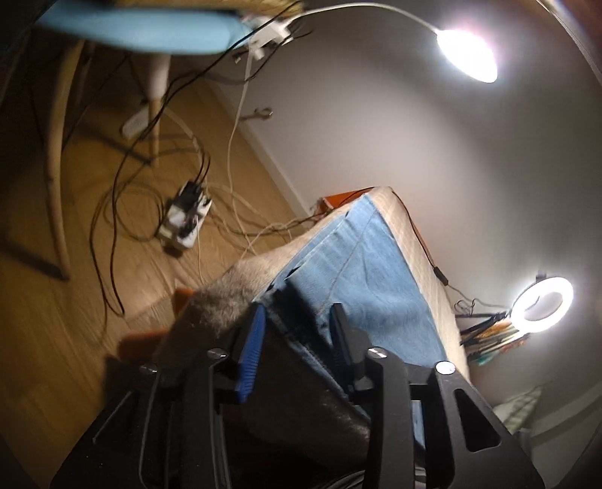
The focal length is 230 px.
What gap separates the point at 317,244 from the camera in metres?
0.189

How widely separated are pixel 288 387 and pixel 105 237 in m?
0.410

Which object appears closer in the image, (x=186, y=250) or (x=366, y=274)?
(x=366, y=274)

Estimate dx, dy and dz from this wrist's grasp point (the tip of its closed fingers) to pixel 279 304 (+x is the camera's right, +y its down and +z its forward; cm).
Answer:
(-1.1, -0.3, 0.4)

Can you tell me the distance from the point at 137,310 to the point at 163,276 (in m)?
0.087

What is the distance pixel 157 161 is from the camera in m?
0.436

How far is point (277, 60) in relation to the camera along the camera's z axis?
0.588m

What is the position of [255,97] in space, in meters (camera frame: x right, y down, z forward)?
(-0.151, -0.533, 0.680)

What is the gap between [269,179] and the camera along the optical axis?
757 mm

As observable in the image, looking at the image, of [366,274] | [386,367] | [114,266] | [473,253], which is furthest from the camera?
[473,253]

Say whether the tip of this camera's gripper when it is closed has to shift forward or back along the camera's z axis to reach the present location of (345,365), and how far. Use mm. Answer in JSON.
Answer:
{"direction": "back", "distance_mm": 55}

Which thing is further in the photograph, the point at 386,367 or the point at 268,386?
the point at 268,386

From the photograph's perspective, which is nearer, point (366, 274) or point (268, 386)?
point (268, 386)

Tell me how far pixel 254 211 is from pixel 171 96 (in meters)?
0.479

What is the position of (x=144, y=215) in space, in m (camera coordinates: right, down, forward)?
(-0.312, -0.070, 0.394)

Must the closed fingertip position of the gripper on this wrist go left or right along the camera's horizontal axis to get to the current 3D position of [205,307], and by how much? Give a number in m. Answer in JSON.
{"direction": "left", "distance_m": 0.055}

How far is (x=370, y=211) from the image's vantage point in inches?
11.80

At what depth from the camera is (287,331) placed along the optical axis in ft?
0.427

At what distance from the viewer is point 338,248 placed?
0.201m

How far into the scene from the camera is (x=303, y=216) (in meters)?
0.778

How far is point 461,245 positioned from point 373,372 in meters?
0.682

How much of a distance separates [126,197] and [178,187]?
0.134 m

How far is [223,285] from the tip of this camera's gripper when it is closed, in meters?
0.047

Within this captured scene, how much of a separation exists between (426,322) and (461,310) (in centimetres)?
51.4

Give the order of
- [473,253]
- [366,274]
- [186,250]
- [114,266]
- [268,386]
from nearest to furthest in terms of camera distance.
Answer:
1. [268,386]
2. [366,274]
3. [114,266]
4. [186,250]
5. [473,253]

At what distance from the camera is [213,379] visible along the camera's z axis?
6.4 centimetres

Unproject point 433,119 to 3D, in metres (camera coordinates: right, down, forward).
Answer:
(0.366, -0.352, 0.478)
